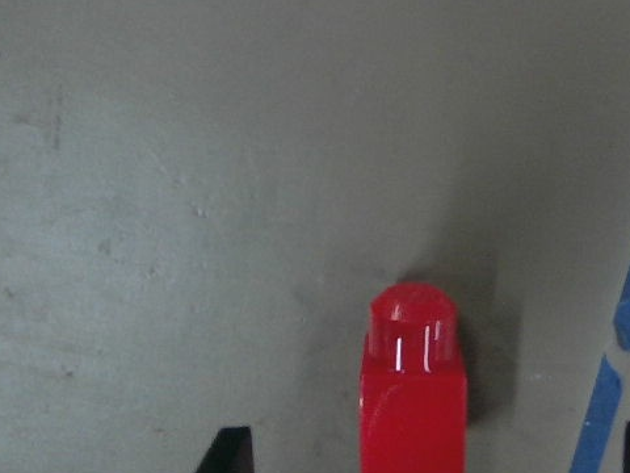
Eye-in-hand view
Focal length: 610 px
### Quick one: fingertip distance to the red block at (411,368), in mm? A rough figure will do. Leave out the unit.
23

